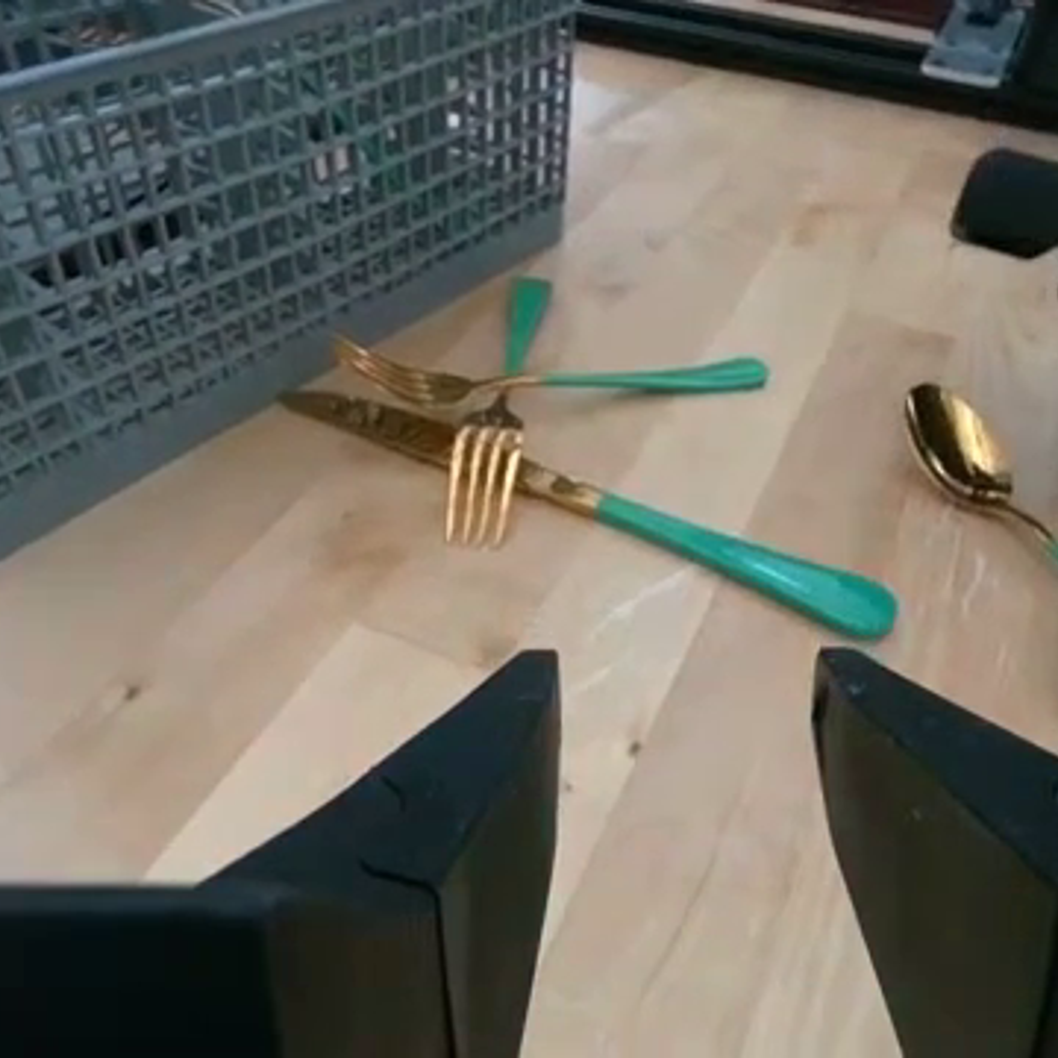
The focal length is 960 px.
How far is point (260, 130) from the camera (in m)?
0.311
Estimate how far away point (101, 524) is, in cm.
30.3
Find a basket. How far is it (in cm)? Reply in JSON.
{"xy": [36, 216], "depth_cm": 25.8}
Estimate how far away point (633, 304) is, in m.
0.417
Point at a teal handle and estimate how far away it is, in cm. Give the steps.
Position in the image: (827, 592)
Edge pixels: (596, 519), (895, 619)
Span in the image = √((895 - 596)² + (619 - 519)²) = 315 px
True span ≈ 9.8 cm
Depth = focal length × true span / span in the image = 960 × 9.8 / 315 = 29.9 cm
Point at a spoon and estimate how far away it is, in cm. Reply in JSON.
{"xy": [962, 456], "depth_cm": 33.0}
